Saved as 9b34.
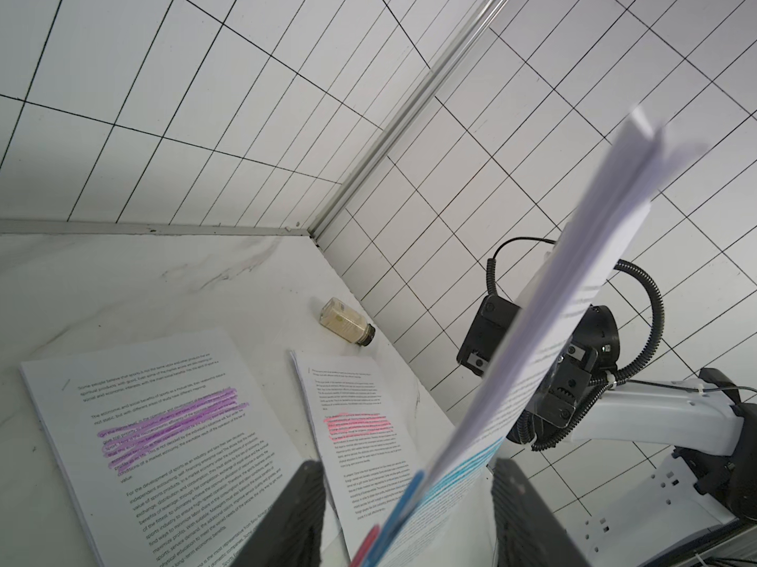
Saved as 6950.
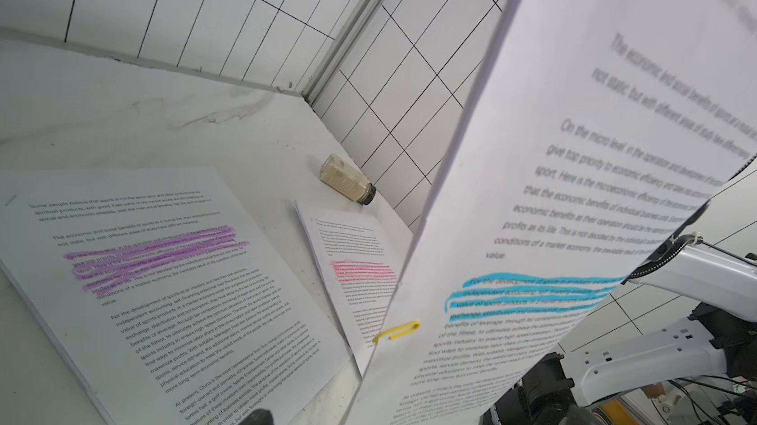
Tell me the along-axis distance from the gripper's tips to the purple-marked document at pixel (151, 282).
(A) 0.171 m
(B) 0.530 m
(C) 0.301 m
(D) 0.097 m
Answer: A
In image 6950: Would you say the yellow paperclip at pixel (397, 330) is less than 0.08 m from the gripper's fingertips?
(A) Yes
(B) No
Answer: A
